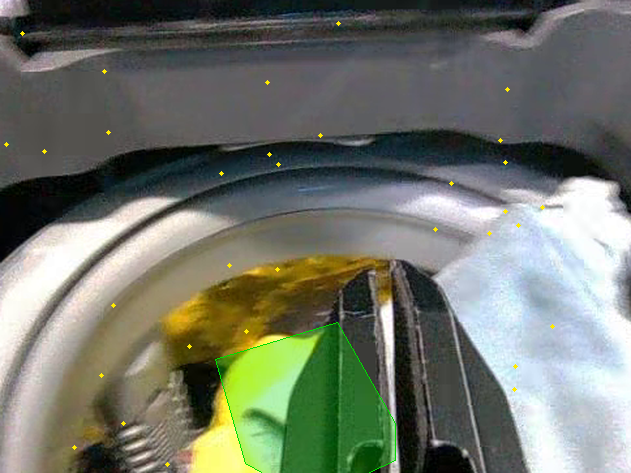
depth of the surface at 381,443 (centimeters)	7.1
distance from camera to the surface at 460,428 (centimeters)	7.1
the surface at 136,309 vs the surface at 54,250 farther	surface at 136,309
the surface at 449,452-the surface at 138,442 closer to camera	surface at 449,452
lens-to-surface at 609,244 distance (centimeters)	27.5
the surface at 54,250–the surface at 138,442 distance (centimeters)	22.7
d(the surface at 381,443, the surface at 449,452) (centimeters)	0.9
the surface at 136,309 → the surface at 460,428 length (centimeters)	36.8
